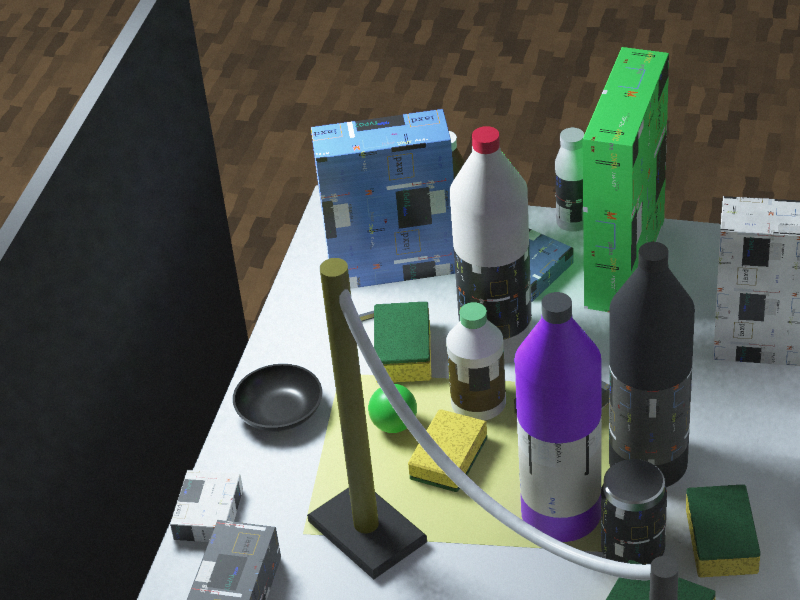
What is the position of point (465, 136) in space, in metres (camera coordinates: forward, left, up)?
(3.786, -0.134, 0.334)

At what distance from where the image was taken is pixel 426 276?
234.3 centimetres

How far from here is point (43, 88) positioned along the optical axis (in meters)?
4.023

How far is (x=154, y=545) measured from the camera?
244.9 cm

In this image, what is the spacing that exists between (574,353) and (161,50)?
735 mm

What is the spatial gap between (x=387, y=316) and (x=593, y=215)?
0.277m

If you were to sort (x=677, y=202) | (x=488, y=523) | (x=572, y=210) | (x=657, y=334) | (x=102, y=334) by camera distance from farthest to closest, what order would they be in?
(x=677, y=202) > (x=572, y=210) > (x=102, y=334) > (x=488, y=523) > (x=657, y=334)

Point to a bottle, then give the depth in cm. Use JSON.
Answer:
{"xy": [569, 180], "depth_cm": 233.7}

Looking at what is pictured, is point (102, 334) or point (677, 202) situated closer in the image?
point (102, 334)

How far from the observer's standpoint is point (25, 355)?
1.987 meters

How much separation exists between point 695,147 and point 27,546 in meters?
2.021

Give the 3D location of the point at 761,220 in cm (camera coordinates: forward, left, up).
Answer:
(207.2, -40.4, 8.9)

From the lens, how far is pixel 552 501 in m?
1.965

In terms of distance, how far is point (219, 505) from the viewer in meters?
2.047

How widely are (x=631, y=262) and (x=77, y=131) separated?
0.668 metres

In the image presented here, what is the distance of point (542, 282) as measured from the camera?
2.298 m

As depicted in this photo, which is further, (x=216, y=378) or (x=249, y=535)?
(x=216, y=378)

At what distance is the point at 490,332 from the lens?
209.0cm
